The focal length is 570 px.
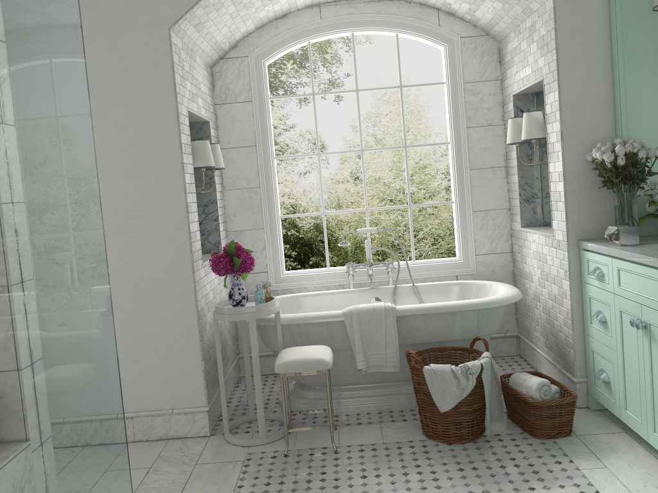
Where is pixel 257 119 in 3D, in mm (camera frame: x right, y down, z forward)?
(-623, -895, 4951)

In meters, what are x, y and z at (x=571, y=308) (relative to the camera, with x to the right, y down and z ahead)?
(1.62, 0.57, 3.81)

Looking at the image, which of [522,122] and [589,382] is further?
[522,122]

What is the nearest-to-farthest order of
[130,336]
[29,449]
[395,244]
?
[29,449], [130,336], [395,244]

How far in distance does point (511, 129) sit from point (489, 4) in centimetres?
96

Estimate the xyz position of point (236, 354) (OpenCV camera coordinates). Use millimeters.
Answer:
(-811, 1156, 4976)

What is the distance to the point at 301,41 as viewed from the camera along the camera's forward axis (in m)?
4.90

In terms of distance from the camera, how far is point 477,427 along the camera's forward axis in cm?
351

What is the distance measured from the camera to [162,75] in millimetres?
3744

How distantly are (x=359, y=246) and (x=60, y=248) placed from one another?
8.11 meters

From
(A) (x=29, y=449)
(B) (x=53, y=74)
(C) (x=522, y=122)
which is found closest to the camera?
(A) (x=29, y=449)

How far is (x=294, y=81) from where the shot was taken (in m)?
9.96

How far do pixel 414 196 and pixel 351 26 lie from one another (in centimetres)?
547

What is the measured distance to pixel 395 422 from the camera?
152 inches

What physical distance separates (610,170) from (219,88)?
316 centimetres

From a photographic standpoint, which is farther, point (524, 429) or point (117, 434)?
point (524, 429)

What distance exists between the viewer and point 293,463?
341 centimetres

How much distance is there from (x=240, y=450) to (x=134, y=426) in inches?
31.9

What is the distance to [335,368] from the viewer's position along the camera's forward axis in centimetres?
412

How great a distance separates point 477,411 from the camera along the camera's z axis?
3.49 meters

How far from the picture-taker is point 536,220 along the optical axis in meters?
4.69

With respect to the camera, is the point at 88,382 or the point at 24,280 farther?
the point at 88,382

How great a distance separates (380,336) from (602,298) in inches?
56.0
